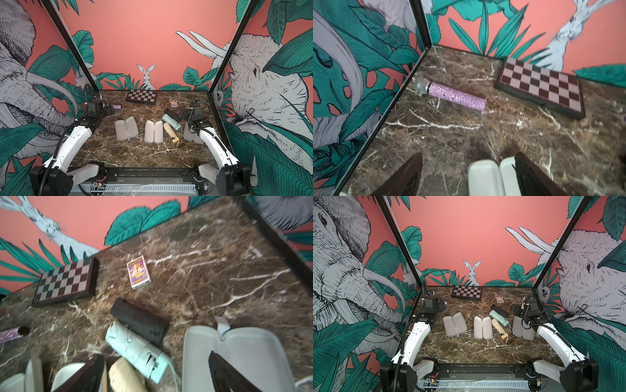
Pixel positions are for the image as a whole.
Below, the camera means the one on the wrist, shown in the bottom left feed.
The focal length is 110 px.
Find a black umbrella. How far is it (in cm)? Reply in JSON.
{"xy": [140, 323], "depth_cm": 26.3}
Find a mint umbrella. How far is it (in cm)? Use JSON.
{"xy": [135, 348], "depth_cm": 24.5}
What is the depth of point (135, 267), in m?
0.35
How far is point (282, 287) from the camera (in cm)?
23.8
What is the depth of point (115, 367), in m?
0.24
